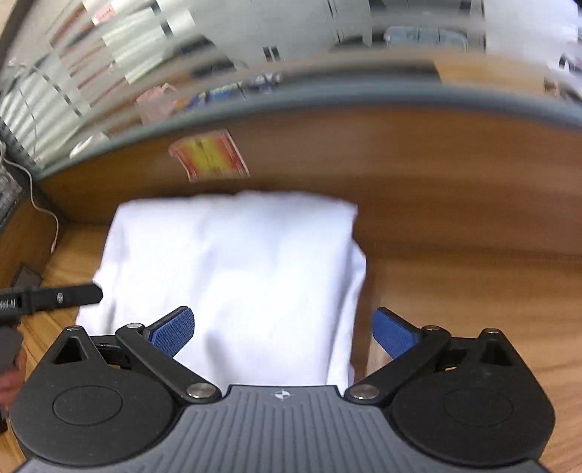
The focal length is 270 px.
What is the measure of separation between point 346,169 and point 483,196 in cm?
9.2

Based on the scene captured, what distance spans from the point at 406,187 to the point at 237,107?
0.115 metres

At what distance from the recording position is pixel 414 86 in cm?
11.5

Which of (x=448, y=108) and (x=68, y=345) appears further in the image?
(x=448, y=108)

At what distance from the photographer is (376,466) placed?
0.036 m

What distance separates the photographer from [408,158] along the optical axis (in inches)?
5.87

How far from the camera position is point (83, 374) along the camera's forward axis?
0.166ft

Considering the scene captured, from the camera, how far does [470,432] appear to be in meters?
0.038

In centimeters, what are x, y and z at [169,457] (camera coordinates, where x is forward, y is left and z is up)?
(3.5, 2.1, -4.0)

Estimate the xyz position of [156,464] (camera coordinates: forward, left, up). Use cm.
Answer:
(3.3, 2.3, -4.0)

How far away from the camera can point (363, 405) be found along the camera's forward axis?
0.173 feet

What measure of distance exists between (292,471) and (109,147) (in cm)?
27.0

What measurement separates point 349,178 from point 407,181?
0.037 m

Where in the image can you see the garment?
(235, 262)

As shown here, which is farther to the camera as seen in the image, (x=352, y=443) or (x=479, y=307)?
(x=479, y=307)

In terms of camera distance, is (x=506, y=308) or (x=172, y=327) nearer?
(x=172, y=327)

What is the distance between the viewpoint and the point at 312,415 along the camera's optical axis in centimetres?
5.0

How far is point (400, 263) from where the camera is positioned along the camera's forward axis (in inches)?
8.27
